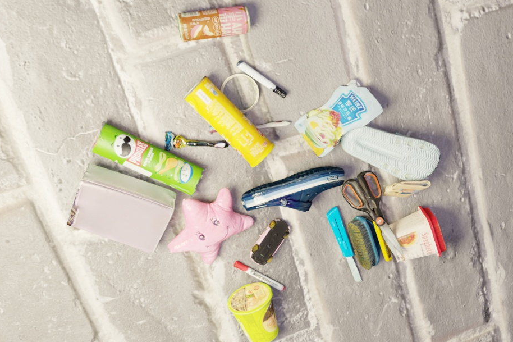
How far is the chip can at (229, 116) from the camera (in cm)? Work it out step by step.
Edge pixels: (193, 86), (265, 157)
Real span parallel to the image plane ≈ 22.0 cm
Apparent span = √((265 - 193)² + (157 - 86)²) = 101 px
Focal length ≈ 520 px
Depth = focal length × real span / apparent span = 520 × 22.0 / 101 = 113.3 cm
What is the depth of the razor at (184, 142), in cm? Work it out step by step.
Edge pixels: (165, 143), (228, 143)
Real span parallel to the image plane ≈ 14.2 cm
Apparent span = 228 - 165 = 63 px
Depth = focal length × real span / apparent span = 520 × 14.2 / 63 = 117.2 cm
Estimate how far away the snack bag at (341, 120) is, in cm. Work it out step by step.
Edge pixels: (306, 141), (370, 91)
Real span parallel to the image plane ≈ 18.9 cm
Apparent span = √((370 - 306)² + (141 - 91)²) = 81 px
Depth = focal length × real span / apparent span = 520 × 18.9 / 81 = 121.3 cm
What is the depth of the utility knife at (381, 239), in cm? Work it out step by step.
Edge pixels: (373, 220), (389, 261)
Real span parallel to the image plane ≈ 11.1 cm
Apparent span = √((389 - 373)² + (261 - 220)²) = 44 px
Depth = focal length × real span / apparent span = 520 × 11.1 / 44 = 131.2 cm
